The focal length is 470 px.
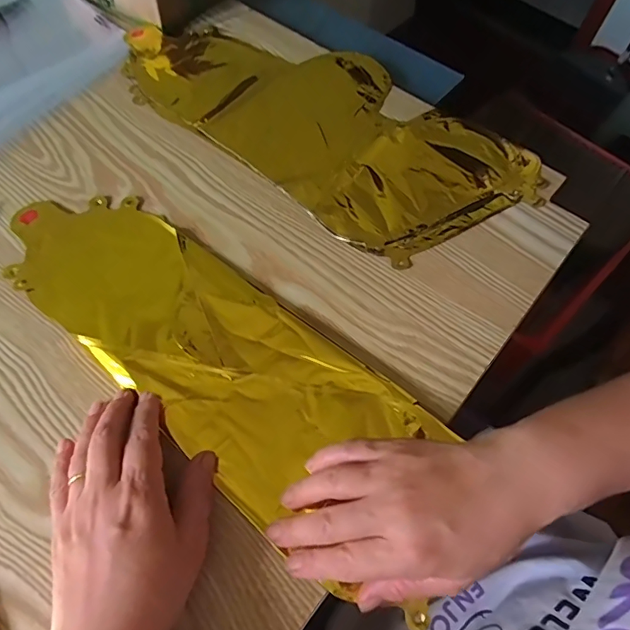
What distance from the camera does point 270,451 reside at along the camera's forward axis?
0.325 metres

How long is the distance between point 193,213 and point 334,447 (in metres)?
0.250

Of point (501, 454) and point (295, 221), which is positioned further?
point (295, 221)

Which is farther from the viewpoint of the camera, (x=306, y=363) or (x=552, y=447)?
(x=306, y=363)

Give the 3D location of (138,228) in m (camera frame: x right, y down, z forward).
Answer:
(-0.154, -0.075, 0.409)

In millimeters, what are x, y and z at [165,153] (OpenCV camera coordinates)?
(-148, -159, 463)

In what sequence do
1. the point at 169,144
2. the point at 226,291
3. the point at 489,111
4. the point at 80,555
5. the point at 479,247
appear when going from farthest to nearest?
the point at 489,111 > the point at 169,144 > the point at 479,247 > the point at 226,291 > the point at 80,555

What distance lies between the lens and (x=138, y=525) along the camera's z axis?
25.3 centimetres

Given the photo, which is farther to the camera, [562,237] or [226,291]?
[562,237]

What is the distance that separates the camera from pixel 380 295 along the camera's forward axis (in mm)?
390

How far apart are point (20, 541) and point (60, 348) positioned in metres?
0.132

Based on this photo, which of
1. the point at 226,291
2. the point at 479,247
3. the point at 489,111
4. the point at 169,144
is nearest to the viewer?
the point at 226,291

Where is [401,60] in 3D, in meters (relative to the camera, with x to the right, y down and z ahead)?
(0.113, -0.332, 0.613)

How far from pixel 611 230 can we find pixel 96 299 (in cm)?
96.8

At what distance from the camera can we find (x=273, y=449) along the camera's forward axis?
1.069 ft

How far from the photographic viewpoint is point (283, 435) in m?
0.330

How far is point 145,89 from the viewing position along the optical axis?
0.505 m

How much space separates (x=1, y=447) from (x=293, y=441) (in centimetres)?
19.8

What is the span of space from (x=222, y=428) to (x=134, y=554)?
0.326 ft

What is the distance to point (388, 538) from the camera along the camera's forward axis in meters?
0.251

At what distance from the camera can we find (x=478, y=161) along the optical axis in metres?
0.465

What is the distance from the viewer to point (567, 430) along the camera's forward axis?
269 mm

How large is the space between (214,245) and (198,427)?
0.529ft
